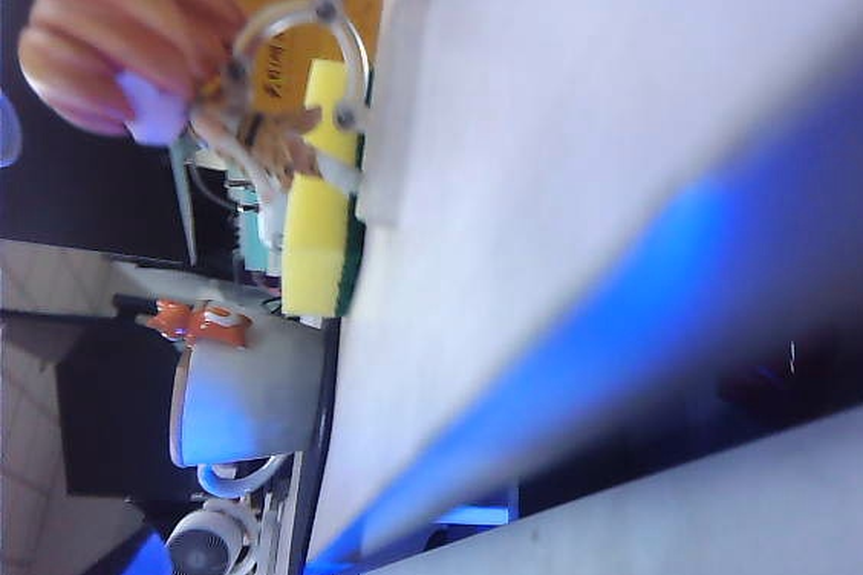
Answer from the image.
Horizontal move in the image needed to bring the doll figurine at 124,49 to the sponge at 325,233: right.
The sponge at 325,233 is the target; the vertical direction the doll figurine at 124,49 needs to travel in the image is down.
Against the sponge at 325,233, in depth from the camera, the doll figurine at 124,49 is closer.
